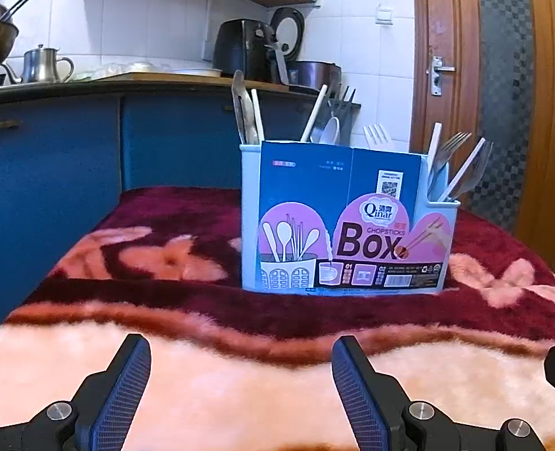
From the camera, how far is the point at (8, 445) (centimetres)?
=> 5.2 centimeters
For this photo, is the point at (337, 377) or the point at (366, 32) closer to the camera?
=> The point at (337, 377)
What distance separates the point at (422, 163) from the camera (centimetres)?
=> 25.2 centimeters
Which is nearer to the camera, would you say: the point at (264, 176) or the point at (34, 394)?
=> The point at (34, 394)
